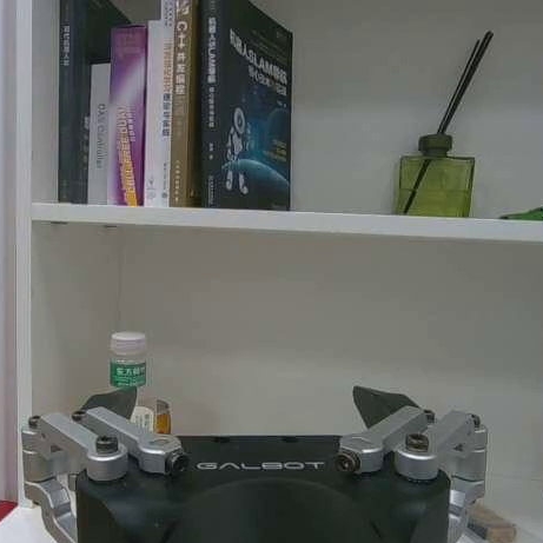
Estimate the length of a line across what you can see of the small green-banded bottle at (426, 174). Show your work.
True size ≈ 8.9 cm
Endpoints: (399, 172), (472, 179)
Size in the image = √((472 - 399)² + (179 - 172)²) = 73 px
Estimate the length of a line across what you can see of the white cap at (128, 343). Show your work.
True size ≈ 3.8 cm
Endpoints: (111, 343), (145, 343)
Size in the image = 145 - 111 = 34 px
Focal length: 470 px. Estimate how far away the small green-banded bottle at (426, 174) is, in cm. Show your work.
Distance from the camera = focal length × true size / size in the image = 470 × 8.9 / 73 = 57.3 cm
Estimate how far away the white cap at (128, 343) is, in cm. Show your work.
Distance from the camera = focal length × true size / size in the image = 470 × 3.8 / 34 = 52.5 cm
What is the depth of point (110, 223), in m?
0.403
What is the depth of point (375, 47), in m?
0.620
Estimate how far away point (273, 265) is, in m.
0.681
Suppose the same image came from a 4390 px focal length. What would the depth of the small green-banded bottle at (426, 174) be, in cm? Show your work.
Distance from the camera = focal length × true size / size in the image = 4390 × 8.9 / 73 = 535.2 cm
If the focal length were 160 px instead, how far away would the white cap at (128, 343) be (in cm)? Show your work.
Distance from the camera = focal length × true size / size in the image = 160 × 3.8 / 34 = 17.9 cm
